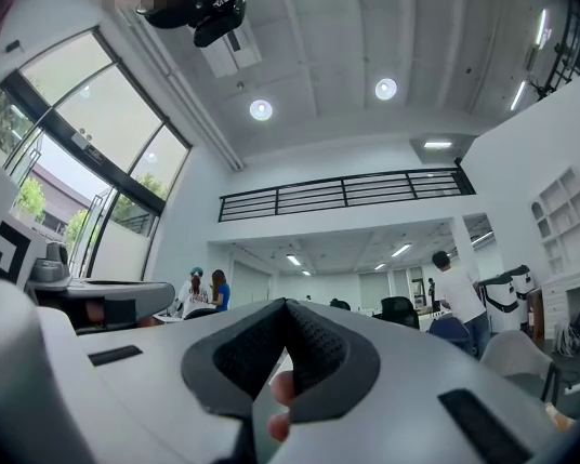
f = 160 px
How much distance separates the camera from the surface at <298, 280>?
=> 23.7 feet
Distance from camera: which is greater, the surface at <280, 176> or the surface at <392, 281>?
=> the surface at <392, 281>
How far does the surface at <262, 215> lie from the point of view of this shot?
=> 11.7 feet
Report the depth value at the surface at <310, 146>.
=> 12.8 feet
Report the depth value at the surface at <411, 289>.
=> 20.1 feet
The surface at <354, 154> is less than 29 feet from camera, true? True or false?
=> true
